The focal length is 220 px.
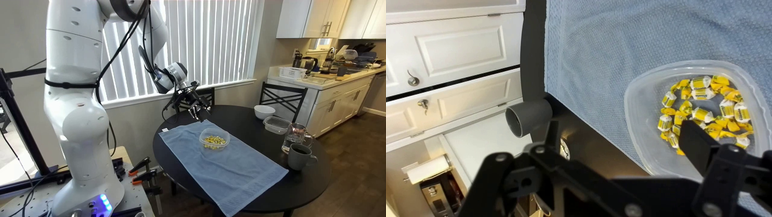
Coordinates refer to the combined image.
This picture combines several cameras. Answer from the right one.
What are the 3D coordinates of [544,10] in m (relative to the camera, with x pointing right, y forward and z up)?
(-0.079, 0.492, 0.219)

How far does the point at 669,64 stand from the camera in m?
0.323

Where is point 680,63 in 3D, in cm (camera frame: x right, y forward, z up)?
(14.0, 31.1, 6.4)

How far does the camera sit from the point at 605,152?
510 mm

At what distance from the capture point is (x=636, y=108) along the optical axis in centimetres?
35.5

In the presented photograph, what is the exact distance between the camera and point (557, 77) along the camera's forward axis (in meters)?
0.542

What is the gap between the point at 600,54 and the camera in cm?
41.3

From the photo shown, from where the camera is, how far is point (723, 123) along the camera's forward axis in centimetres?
28.8

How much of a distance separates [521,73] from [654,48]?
45.9cm

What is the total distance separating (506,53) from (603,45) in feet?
5.607

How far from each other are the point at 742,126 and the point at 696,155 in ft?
0.629

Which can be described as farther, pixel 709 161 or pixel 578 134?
pixel 578 134

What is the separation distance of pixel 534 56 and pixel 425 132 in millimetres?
1756

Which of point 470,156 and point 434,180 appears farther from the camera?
point 434,180

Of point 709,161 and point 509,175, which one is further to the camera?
point 709,161

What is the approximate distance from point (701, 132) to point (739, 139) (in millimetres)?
191

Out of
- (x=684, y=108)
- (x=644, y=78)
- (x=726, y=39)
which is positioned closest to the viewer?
(x=726, y=39)

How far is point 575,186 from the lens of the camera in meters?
0.084

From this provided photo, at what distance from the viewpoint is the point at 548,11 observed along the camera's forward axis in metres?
0.480

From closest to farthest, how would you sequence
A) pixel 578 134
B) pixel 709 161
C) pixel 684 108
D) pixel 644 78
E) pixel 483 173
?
1. pixel 483 173
2. pixel 709 161
3. pixel 684 108
4. pixel 644 78
5. pixel 578 134

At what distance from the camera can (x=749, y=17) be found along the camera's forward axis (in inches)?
9.37

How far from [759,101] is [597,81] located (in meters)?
0.262

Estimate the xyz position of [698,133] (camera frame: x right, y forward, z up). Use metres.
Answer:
(0.073, 0.138, -0.016)
